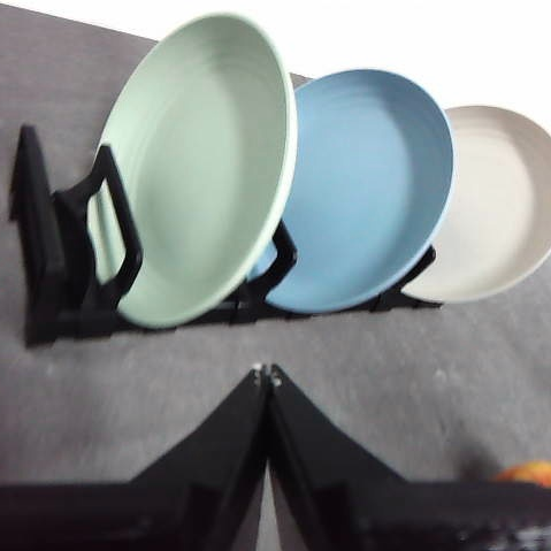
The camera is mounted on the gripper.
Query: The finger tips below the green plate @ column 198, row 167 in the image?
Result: Yes
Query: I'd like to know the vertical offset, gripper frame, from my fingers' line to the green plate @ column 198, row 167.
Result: Up 15 mm
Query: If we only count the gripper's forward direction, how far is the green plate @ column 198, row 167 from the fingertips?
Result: About 263 mm
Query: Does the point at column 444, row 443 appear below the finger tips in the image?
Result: Yes
